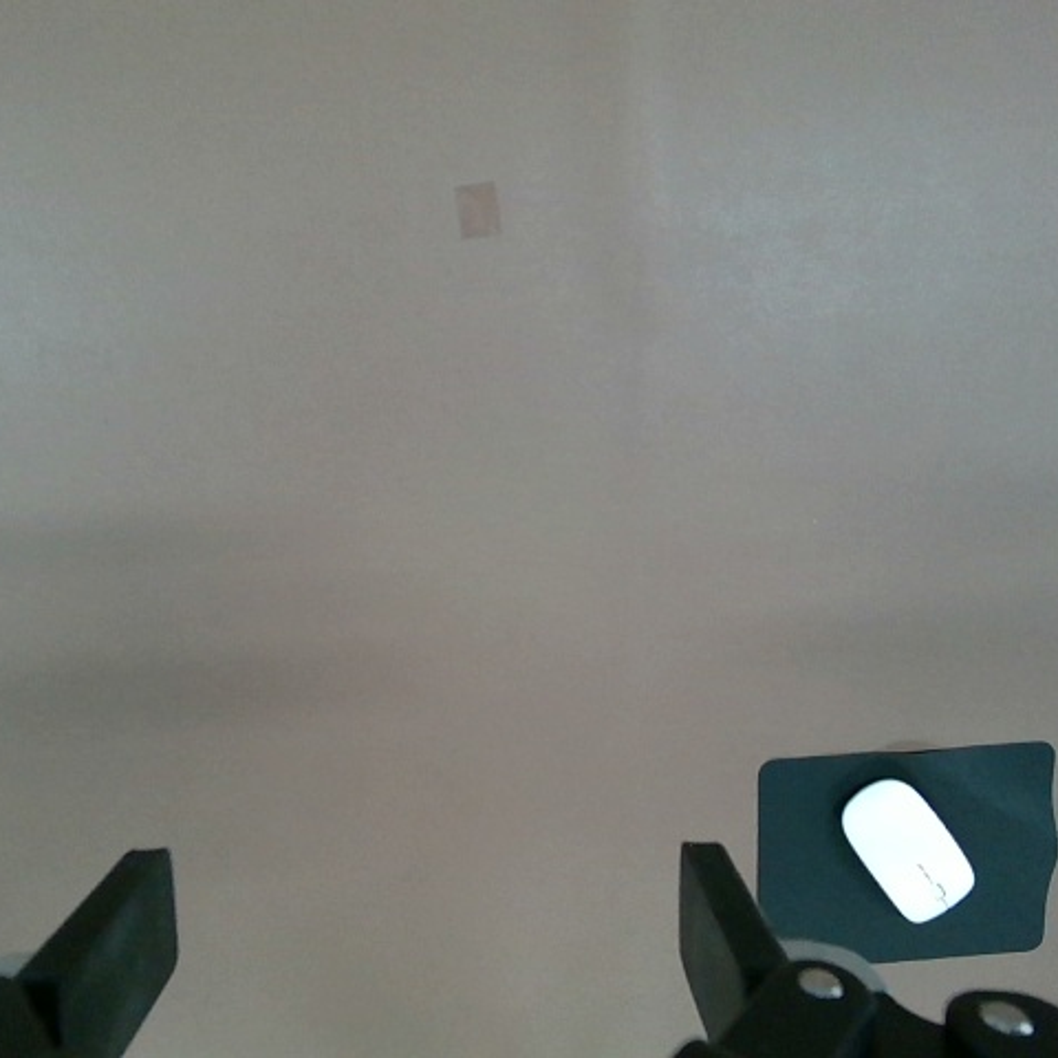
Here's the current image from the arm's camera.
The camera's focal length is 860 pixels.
will need to grip the mouse located at <898, 836>, how wide is it -> Approximately 5.8 cm.
What depth does the camera see the mouse located at <898, 836> at? -> Approximately 55.9 cm.
